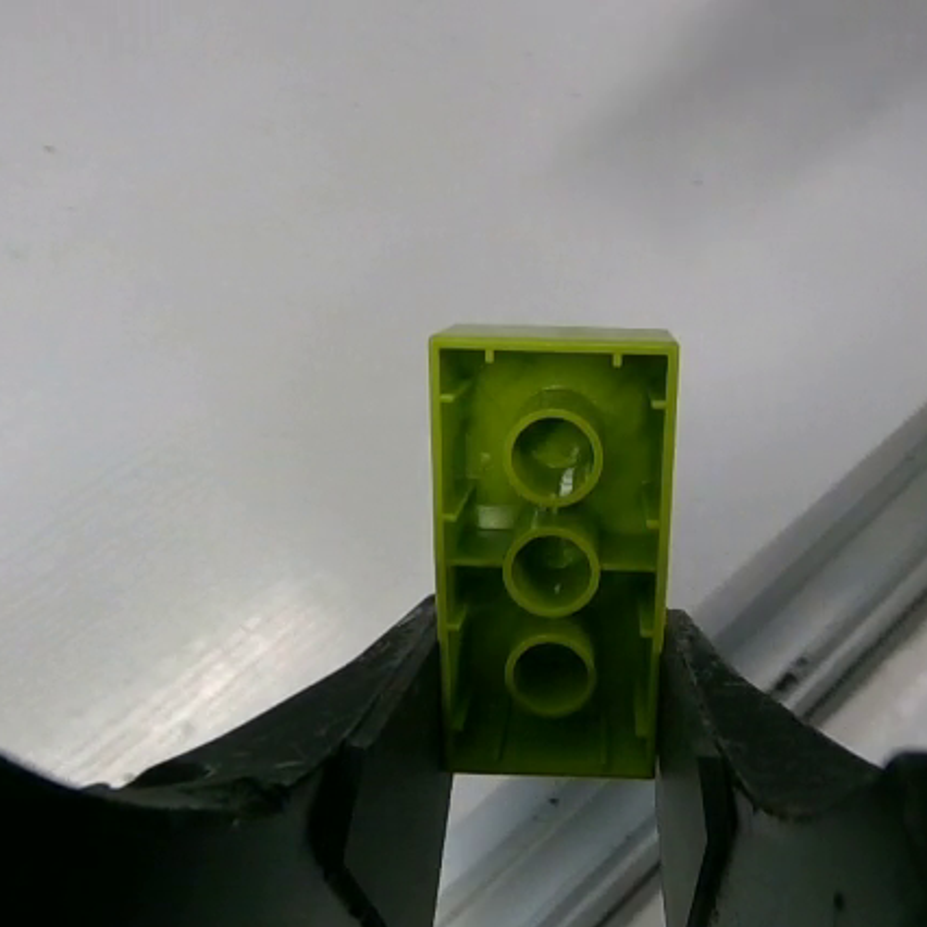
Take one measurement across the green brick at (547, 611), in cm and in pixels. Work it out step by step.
Actual size ≈ 6.5 cm
Edge pixels: (543, 772), (555, 328)
Apparent size = √((555 − 543)² + (772 − 328)²) = 444 px
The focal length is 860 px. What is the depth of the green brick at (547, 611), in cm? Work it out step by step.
Depth = focal length × actual size ÷ apparent size = 860 × 6.5 ÷ 444 = 12.6 cm
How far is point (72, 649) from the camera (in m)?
0.281
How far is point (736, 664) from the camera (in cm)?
34.3
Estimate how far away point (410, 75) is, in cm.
33.8
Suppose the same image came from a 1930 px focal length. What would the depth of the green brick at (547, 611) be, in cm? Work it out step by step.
Depth = focal length × actual size ÷ apparent size = 1930 × 6.5 ÷ 444 = 28.3 cm
